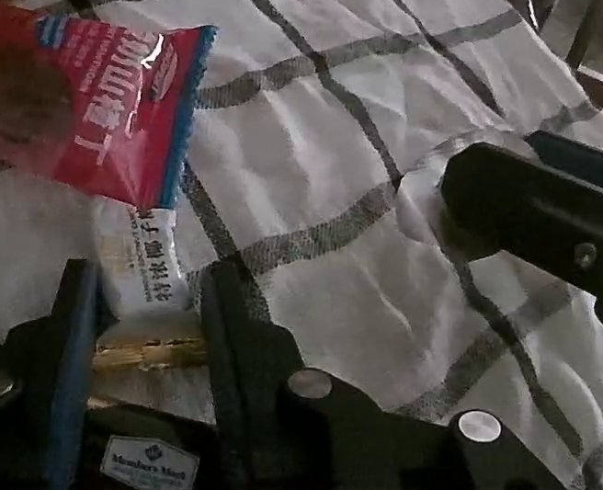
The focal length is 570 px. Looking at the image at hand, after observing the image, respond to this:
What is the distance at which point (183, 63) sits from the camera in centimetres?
13.7

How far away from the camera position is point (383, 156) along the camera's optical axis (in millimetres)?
167

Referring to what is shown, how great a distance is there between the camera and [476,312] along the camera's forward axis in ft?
0.500

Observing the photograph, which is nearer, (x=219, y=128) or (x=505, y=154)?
(x=505, y=154)

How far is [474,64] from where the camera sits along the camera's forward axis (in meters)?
0.201

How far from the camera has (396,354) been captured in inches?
5.50

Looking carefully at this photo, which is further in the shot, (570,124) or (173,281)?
(570,124)

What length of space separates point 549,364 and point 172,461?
10.7 centimetres

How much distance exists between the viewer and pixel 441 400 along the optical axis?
0.452ft

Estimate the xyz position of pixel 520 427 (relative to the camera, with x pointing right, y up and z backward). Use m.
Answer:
(0.061, -0.050, -0.141)

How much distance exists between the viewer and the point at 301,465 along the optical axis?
2.99 inches

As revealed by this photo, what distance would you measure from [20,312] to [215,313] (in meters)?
0.048

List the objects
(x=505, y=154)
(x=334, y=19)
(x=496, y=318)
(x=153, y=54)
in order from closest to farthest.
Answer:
1. (x=505, y=154)
2. (x=153, y=54)
3. (x=496, y=318)
4. (x=334, y=19)

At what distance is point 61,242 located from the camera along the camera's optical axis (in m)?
0.126

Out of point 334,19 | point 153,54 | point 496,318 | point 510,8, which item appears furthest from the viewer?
point 510,8

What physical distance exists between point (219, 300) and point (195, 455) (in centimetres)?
3.3

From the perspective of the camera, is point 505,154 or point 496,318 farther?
point 496,318

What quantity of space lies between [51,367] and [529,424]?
0.402 ft

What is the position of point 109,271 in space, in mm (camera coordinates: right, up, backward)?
(-41, -6, -118)

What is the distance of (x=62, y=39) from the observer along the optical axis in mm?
125

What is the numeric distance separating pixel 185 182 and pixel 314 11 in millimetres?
89

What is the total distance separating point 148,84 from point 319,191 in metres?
0.055

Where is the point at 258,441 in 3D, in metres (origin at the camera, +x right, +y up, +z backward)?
(-0.005, -0.028, -0.078)
